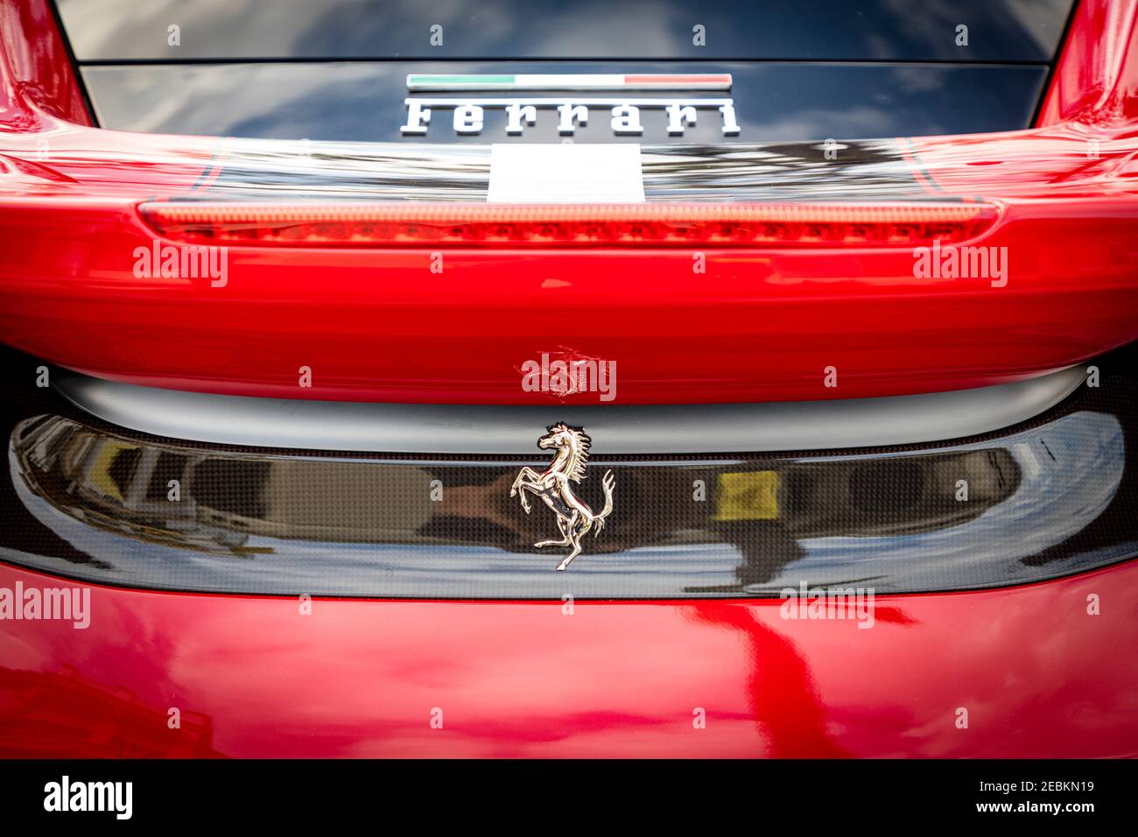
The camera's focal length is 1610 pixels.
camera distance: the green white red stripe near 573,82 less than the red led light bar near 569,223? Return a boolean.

false

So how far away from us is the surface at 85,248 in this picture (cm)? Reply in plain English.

Looks like 97.8 cm.

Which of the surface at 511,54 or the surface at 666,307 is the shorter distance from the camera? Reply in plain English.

The surface at 666,307 is closest.

